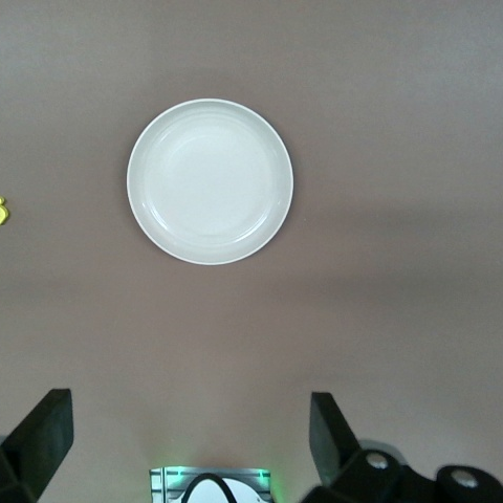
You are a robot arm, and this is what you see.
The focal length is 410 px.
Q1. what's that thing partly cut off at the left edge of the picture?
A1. it's a small shiny yellow object, but too little of it shows to say what it is.

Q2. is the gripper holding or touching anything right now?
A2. no, nothing

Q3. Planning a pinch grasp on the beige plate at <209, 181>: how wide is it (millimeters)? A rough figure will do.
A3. 201 mm

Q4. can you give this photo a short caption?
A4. white plate on a plain grey-brown surface

